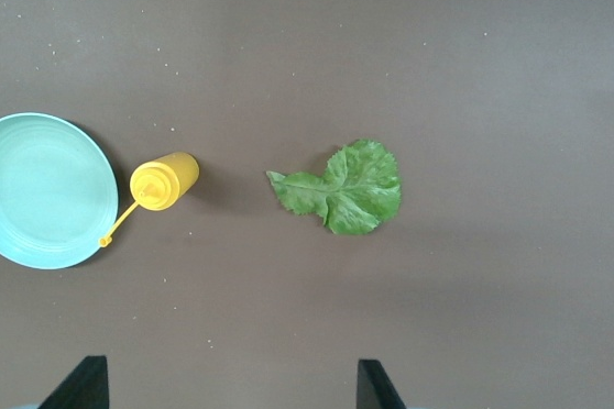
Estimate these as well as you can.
Using pixel coordinates with the origin at the top-left corner, does the yellow squeeze bottle located at (163, 181) have a larger x value than the ruffled green lettuce leaf? -> no
Which way, left or right, should you tell someone standing behind the camera and facing the same way to turn so the yellow squeeze bottle located at (163, 181) is straight ahead? -> left
If I nudge the ruffled green lettuce leaf horizontally to increase its separation from the gripper, does it move right or left? -> right
